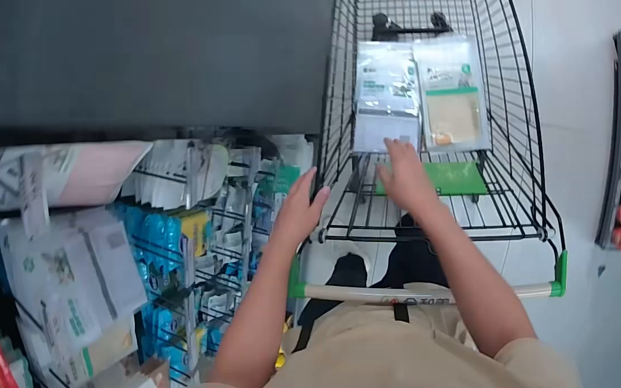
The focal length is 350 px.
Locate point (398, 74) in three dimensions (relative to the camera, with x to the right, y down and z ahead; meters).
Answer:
(0.257, -0.343, 0.942)

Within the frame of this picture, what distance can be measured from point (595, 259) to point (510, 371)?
1.625m

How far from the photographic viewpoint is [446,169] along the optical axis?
81.5 centimetres

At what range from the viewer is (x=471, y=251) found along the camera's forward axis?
0.446 m

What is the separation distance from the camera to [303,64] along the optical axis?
109.7 centimetres

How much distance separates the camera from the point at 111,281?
55.8cm

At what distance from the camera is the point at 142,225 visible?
2.582ft

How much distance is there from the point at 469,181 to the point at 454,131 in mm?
198

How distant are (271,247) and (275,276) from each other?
5.2 centimetres

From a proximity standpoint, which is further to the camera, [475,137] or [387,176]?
[475,137]

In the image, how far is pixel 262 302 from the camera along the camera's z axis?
514 mm

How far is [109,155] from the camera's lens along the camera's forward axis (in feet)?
1.697

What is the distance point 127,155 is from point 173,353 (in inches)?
25.18

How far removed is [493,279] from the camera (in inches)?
16.24

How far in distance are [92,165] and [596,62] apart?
1.987m

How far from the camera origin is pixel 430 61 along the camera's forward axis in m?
0.916

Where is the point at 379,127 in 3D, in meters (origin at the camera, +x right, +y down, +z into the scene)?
(0.196, -0.185, 0.957)

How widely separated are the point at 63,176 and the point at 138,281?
0.269 m

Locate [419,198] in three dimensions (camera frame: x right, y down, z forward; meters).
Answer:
(0.166, 0.009, 0.514)
